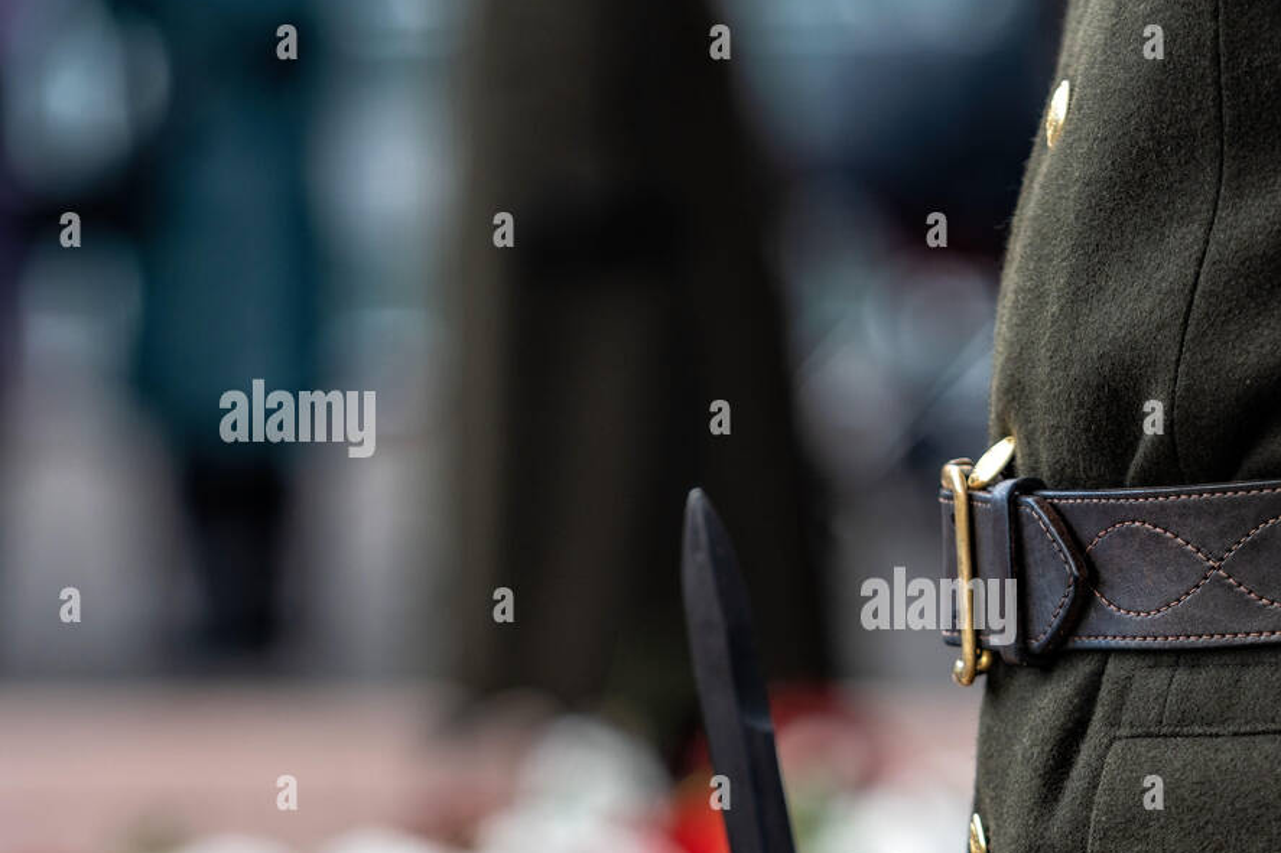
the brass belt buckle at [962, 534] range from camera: 1.199 meters
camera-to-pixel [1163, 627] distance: 1.136 meters
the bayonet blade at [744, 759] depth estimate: 1.295 meters
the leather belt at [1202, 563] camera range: 1.128 meters
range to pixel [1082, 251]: 1.171 meters
